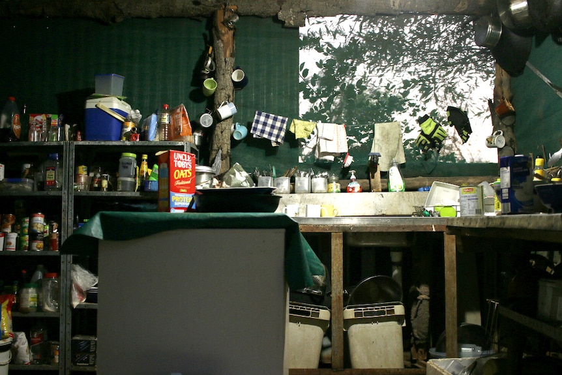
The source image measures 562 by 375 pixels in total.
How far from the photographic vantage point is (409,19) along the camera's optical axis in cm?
429

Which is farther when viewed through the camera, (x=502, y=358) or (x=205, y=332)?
(x=502, y=358)

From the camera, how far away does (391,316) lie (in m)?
3.34

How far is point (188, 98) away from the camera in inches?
171

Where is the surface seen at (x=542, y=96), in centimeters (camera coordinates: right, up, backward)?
(217, 76, -366)

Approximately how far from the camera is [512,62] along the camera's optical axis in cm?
401

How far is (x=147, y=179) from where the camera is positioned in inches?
148

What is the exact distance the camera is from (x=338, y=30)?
4.34 metres

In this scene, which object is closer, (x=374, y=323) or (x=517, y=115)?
(x=374, y=323)

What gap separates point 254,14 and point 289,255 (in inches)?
135

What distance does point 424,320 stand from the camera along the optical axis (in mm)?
3527

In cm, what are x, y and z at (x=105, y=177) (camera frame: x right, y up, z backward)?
(-155, 9, -392)

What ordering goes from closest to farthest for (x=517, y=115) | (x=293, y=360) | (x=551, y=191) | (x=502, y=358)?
(x=551, y=191)
(x=502, y=358)
(x=293, y=360)
(x=517, y=115)

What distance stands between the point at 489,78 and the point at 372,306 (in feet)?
8.12

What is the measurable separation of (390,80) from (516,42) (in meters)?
1.10

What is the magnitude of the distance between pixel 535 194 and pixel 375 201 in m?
2.20

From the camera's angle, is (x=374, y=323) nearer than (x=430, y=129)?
Yes

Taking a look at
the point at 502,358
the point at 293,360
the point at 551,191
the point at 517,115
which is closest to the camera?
the point at 551,191

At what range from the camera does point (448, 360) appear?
7.55ft

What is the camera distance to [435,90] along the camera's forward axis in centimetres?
424

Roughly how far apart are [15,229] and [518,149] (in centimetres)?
453

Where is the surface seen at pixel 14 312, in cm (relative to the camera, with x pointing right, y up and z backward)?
(-221, -103, -366)

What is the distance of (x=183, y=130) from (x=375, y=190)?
5.97ft
